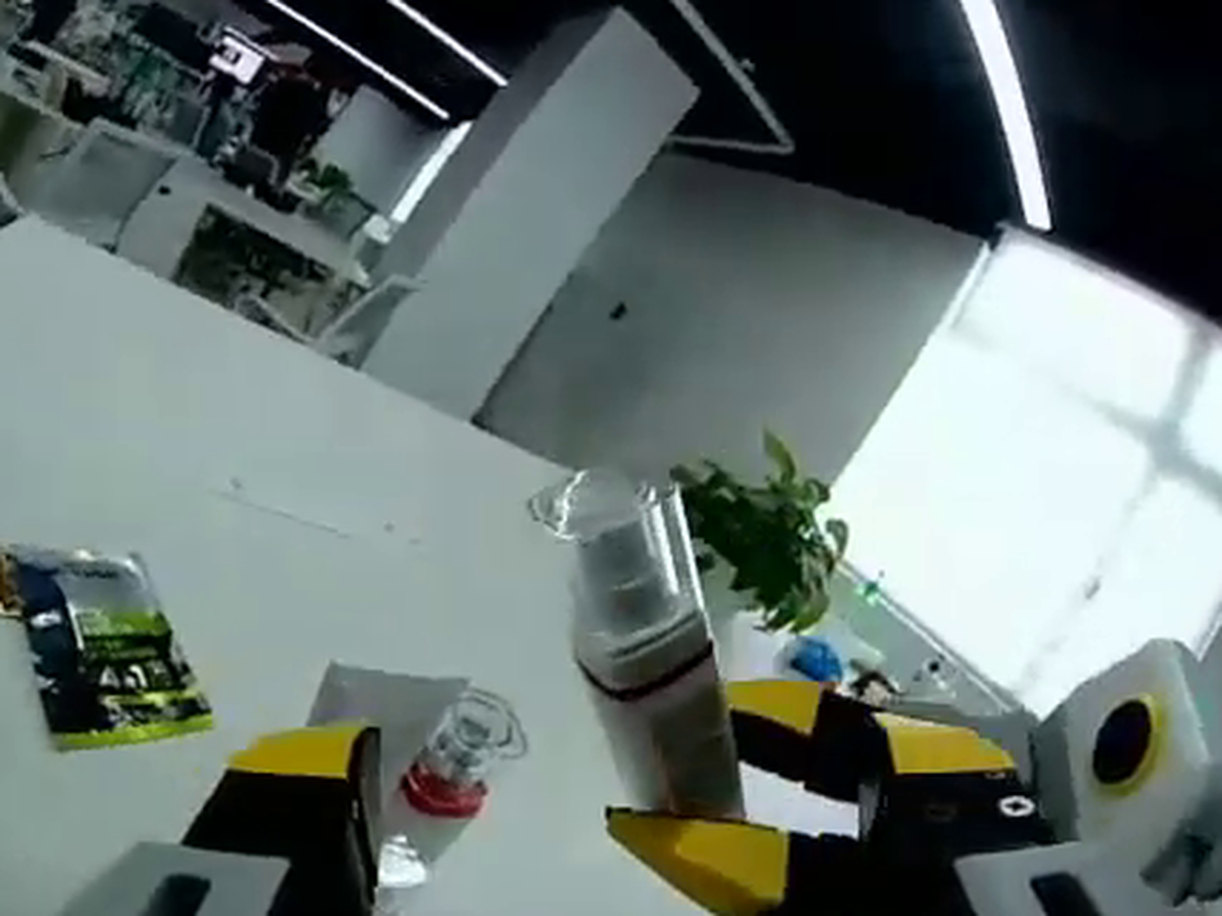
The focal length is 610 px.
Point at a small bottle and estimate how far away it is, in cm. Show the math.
Position in the image: (642, 625)
Opposite edges: (579, 669), (708, 630)
Size in the image = √((708 − 579)² + (669 − 630)²) = 135 px
Real size ≈ 2.8 cm
Depth = focal length × real size ÷ size in the image = 610 × 2.8 ÷ 135 = 12.7 cm
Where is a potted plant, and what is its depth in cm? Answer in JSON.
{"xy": [762, 530], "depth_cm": 103.9}
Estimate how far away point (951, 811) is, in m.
0.070
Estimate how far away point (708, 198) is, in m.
3.611
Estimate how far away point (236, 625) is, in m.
0.377
